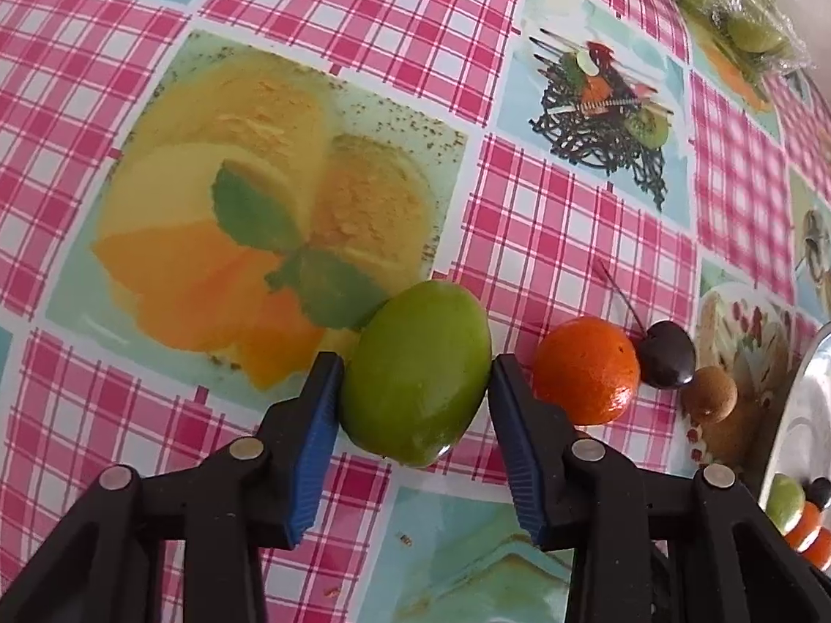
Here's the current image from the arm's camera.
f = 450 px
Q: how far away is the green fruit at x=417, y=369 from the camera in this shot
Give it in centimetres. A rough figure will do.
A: 10 cm.
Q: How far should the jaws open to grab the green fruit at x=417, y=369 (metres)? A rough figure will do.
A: 0.03 m.
